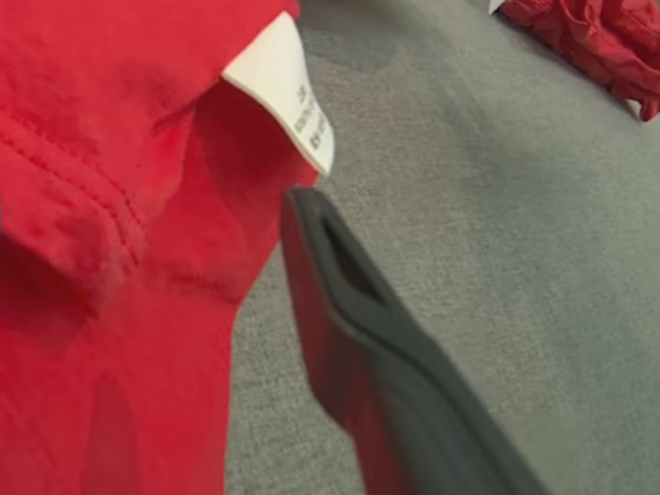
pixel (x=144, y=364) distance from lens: 136 mm
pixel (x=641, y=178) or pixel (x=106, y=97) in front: Pixel (x=106, y=97)
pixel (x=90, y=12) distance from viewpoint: 118 mm
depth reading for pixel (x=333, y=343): 84 mm
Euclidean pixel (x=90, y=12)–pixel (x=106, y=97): 17 mm
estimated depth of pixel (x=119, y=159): 118 mm
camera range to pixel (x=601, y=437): 281 mm
